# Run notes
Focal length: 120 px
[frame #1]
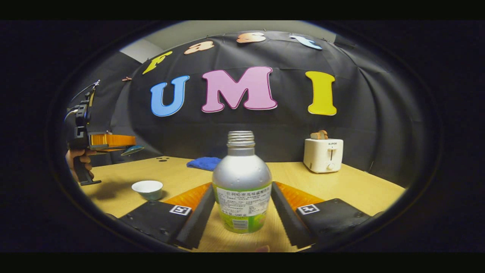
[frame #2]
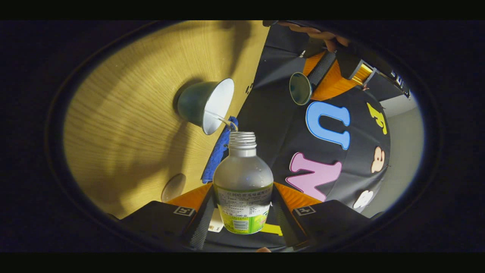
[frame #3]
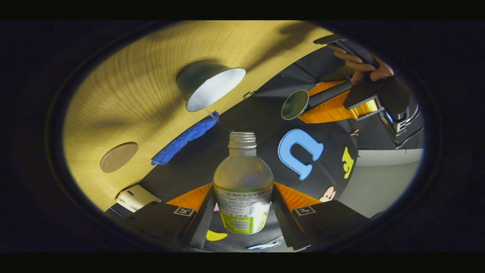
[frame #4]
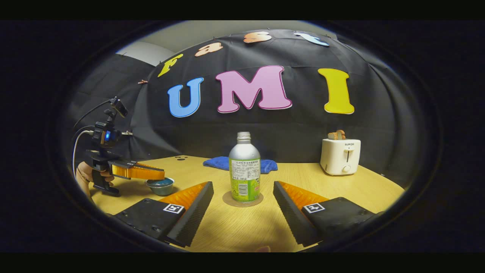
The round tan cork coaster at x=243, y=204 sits 25 centimeters from the camera.
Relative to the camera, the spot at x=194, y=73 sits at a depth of 59 centimeters.
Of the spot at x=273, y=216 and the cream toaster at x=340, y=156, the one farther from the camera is the cream toaster at x=340, y=156.
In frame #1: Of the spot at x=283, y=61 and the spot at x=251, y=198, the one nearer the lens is the spot at x=251, y=198.
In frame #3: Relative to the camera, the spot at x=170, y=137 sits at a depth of 33 centimeters.
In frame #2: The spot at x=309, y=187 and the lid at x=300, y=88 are 54 centimeters apart.
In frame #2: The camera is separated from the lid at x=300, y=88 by 13 centimeters.
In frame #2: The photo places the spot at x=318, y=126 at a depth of 49 centimeters.
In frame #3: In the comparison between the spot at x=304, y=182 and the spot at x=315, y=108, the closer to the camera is the spot at x=315, y=108.
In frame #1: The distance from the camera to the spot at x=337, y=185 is 26 centimeters.
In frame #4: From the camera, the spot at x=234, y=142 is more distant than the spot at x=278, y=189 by 49 centimeters.
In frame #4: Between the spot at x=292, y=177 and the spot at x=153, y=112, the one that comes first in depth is the spot at x=292, y=177.
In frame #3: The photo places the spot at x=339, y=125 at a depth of 56 centimeters.
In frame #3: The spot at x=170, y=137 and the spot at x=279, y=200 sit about 36 centimeters from each other.
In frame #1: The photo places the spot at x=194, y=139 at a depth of 61 centimeters.
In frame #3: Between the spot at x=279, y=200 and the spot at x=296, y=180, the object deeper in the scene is the spot at x=296, y=180.
